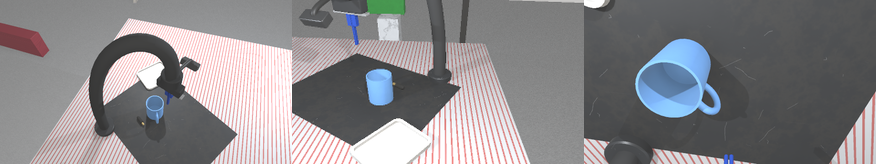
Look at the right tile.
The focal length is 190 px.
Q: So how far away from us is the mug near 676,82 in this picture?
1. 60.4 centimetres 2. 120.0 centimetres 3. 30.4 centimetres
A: 3. 30.4 centimetres
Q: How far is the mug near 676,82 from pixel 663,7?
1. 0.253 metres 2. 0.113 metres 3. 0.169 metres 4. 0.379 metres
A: 2. 0.113 metres
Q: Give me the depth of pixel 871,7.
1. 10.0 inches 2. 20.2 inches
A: 1. 10.0 inches
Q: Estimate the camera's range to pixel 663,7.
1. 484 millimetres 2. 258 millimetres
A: 2. 258 millimetres
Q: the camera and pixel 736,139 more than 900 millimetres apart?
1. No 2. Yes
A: 1. No
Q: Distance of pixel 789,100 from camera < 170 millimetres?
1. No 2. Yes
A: 1. No
